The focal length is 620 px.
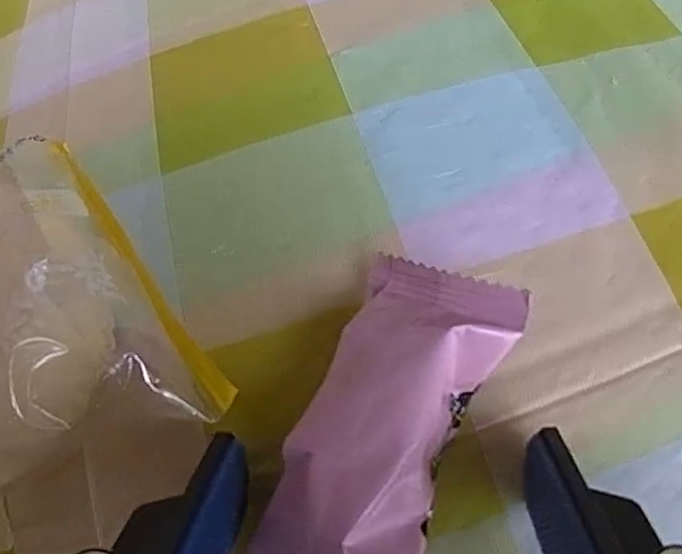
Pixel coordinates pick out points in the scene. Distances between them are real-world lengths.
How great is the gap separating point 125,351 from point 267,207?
2.43 inches

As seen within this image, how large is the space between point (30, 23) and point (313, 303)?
0.609 ft

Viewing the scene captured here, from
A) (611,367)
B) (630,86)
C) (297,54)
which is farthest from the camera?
(297,54)

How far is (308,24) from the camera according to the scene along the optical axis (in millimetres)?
193

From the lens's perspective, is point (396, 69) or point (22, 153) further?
point (396, 69)

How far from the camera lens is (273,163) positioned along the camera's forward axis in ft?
0.55

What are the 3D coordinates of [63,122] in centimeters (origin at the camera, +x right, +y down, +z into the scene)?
(-9.3, -5.1, 18.9)

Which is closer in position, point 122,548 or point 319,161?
point 122,548

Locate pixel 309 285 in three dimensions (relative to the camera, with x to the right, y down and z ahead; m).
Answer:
(-0.007, 0.002, 0.147)

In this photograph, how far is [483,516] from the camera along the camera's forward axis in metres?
0.12

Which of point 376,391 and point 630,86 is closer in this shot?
point 376,391

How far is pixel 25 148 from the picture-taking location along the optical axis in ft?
0.44

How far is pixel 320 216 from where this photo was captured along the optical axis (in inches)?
6.16

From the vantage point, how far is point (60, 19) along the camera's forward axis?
221 millimetres

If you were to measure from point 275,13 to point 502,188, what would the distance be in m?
0.10

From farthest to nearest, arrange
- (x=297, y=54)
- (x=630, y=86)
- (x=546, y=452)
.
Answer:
(x=297, y=54) > (x=630, y=86) > (x=546, y=452)

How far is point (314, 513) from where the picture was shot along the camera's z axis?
9.9 cm

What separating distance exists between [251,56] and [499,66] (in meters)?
0.08

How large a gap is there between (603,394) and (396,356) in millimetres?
50

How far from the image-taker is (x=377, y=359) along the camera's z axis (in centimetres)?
11.4

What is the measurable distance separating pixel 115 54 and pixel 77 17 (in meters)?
0.04

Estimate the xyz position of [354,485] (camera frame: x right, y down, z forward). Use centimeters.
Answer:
(0.2, 3.5, 10.0)

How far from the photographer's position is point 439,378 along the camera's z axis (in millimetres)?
110
